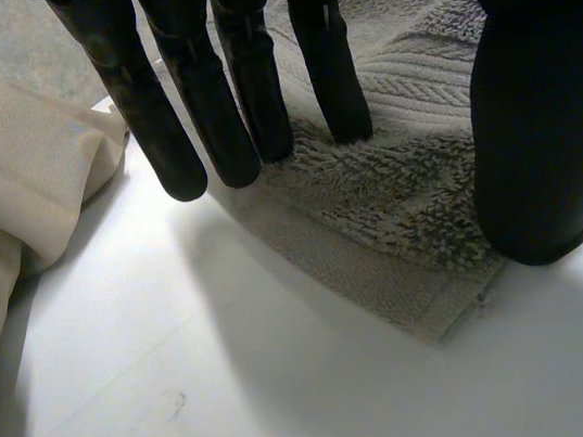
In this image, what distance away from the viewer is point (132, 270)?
180 millimetres

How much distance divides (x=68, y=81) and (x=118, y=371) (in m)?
0.539

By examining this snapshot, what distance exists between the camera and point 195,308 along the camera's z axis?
15.0 centimetres

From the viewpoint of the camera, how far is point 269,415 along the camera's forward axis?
0.113 meters

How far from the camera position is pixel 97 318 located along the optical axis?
168 mm

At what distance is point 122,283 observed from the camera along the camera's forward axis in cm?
17.6

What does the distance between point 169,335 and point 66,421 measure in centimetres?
4.0

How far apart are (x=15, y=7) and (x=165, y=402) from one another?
0.578 meters

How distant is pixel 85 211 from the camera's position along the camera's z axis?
9.40 inches

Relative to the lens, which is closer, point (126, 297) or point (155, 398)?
point (155, 398)

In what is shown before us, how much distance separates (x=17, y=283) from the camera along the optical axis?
0.210 meters

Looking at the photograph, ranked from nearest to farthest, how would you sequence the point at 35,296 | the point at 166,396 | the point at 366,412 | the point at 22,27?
1. the point at 366,412
2. the point at 166,396
3. the point at 35,296
4. the point at 22,27

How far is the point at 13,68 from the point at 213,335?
563mm

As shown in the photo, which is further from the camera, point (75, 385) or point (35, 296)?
point (35, 296)

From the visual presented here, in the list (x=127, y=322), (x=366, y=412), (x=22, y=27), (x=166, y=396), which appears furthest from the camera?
(x=22, y=27)

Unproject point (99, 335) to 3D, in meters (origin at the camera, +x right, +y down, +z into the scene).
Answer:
(-0.071, 0.043, 0.160)

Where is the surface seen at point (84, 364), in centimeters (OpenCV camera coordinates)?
(-7.3, 5.2, 15.2)

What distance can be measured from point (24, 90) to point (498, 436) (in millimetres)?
239

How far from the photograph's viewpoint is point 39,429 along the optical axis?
14.0cm

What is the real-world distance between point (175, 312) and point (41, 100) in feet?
0.461

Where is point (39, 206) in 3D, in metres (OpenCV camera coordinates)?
(-0.113, -0.005, 0.195)

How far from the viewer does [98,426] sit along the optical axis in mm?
132

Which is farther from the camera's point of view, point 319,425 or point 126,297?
point 126,297
